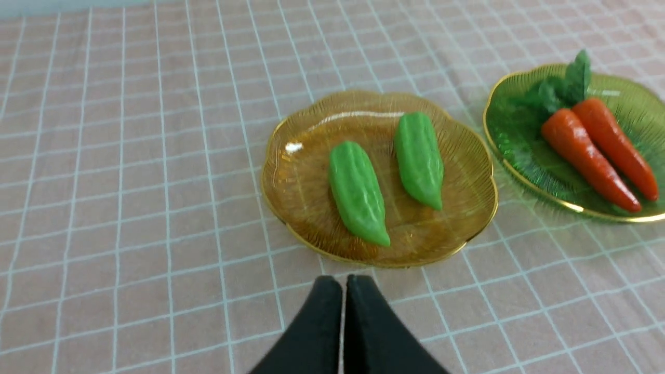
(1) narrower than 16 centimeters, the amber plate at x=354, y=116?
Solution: No
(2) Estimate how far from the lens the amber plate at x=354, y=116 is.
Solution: Approx. 21.7 inches
